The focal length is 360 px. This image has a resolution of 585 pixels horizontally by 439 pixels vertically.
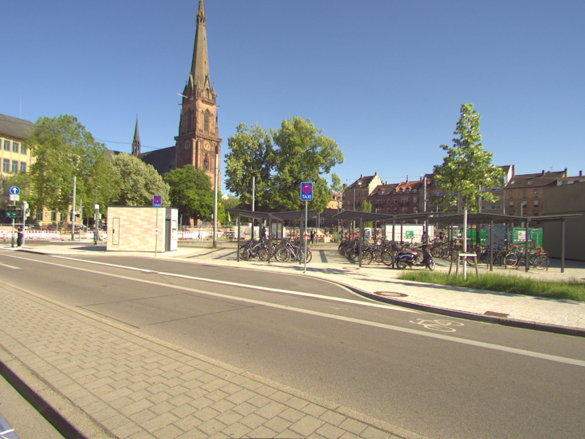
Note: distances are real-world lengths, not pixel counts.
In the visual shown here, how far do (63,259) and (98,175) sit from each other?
2132 inches

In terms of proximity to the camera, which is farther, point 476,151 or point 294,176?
point 294,176

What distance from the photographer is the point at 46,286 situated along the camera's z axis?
8.64 m

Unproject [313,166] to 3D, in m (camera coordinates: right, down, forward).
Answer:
(3.37, -8.51, 60.61)

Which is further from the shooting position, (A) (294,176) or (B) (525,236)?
(A) (294,176)

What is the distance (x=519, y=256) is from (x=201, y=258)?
1607 centimetres

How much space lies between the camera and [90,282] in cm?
963

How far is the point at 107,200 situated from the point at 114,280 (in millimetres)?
60723

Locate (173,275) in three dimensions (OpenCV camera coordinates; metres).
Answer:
(-4.04, 1.83, 12.08)

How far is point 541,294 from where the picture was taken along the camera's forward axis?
995cm

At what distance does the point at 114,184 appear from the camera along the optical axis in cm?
6514

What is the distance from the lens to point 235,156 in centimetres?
6642

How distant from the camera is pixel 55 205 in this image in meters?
63.5

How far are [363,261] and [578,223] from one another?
14.6m

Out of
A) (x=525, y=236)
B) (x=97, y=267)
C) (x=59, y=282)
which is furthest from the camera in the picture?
(x=525, y=236)

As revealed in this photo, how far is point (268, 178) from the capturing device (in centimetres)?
6542

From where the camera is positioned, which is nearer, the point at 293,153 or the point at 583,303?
the point at 583,303

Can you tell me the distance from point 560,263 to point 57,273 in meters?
23.6

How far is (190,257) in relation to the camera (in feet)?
64.3

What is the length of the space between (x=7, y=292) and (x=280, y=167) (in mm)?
61409

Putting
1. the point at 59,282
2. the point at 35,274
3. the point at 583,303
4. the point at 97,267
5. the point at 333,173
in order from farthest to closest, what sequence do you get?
1. the point at 333,173
2. the point at 97,267
3. the point at 35,274
4. the point at 59,282
5. the point at 583,303

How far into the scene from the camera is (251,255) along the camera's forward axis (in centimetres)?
1823

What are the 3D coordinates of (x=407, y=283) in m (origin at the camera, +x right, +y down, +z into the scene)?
(3.46, 1.90, 11.37)
